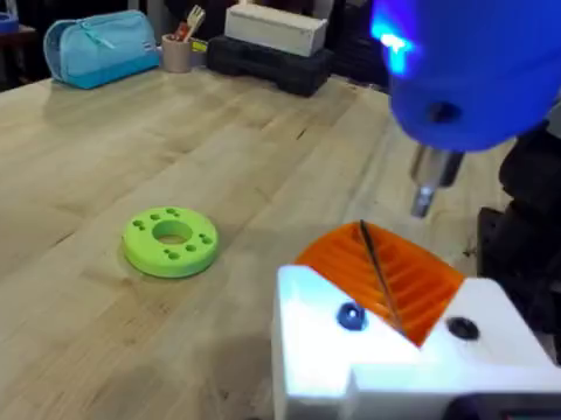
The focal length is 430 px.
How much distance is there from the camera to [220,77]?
2.726 ft

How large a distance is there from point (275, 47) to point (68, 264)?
2.073ft

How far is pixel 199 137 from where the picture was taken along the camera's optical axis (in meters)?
0.610

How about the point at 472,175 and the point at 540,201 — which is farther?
the point at 472,175

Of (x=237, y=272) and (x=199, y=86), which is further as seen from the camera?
(x=199, y=86)

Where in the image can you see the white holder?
[390, 349]

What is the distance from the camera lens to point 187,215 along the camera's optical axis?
0.422 metres

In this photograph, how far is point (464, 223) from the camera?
54.7 cm

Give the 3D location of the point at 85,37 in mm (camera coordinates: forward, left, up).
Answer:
(658, 307, 272)

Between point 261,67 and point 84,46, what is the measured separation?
32.3cm

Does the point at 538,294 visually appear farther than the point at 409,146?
No

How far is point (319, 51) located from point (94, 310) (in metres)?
0.719

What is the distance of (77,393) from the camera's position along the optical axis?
10.77 inches

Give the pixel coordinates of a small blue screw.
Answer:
(352, 315)

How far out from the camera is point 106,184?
472mm

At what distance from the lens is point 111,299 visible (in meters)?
0.342

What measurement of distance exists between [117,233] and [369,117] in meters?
0.543

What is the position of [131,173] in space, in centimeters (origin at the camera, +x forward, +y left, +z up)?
(50.1, 17.8, 4.4)

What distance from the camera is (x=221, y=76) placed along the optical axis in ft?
2.751
